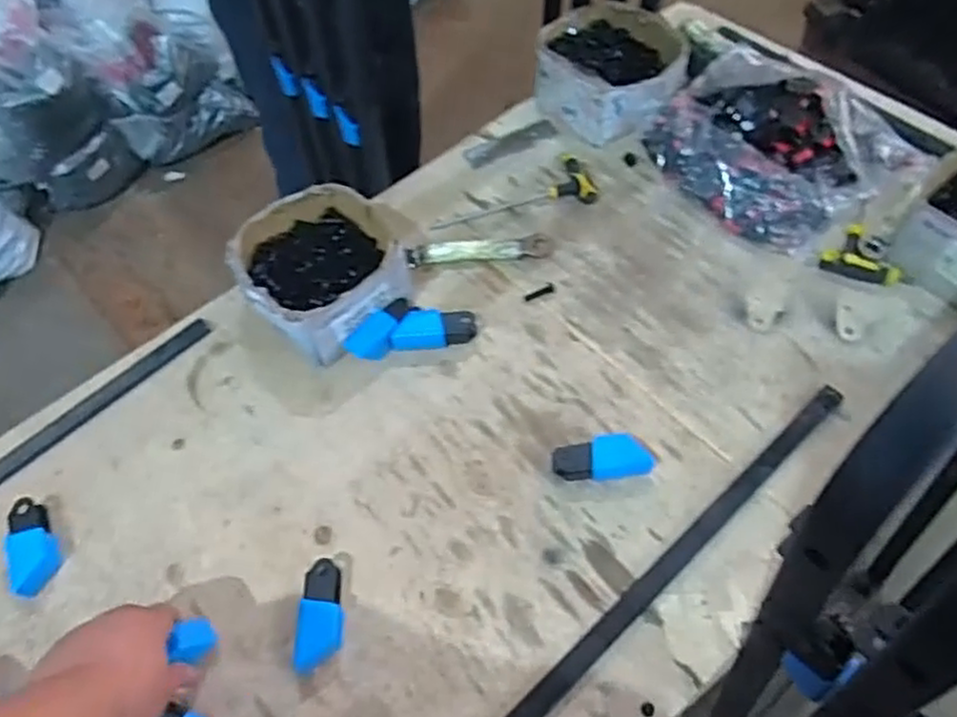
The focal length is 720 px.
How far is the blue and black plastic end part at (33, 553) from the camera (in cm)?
65.2
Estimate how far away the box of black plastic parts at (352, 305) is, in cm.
77.0
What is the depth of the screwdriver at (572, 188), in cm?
85.5
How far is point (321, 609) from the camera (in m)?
0.588
